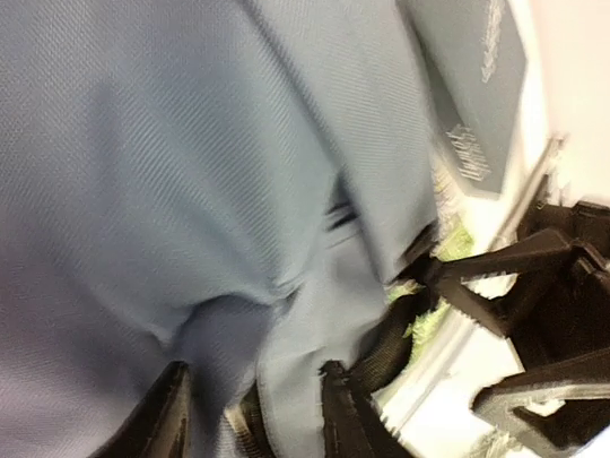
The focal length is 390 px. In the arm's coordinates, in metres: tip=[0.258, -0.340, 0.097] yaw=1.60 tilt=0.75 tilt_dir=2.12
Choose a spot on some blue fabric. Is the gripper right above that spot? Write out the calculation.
Blue fabric: pixel (147, 95)
Where the gripper would land: (180, 320)
Error right in the image ≈ -0.014 m
Error up in the image ≈ 0.074 m
Image right, in the arm's axes = (cos(yaw), sin(yaw)) = (cos(1.60), sin(1.60)) = (-0.029, 1.000)
Image up, in the arm's axes = (-sin(yaw), cos(yaw)) = (-1.000, -0.029)
Move = error right × image right + error up × image up = -0.014 × (-0.029, 1.000) + 0.074 × (-1.000, -0.029) = (-0.074, -0.016) m
Goal = tip + move = (0.258, -0.340) + (-0.074, -0.016) = (0.184, -0.356) m
Distance to move = √((-0.074)² + (-0.016)²) = 0.076 m
Lined up (within 0.02 m)? 0.076 ≥ 0.02, so no
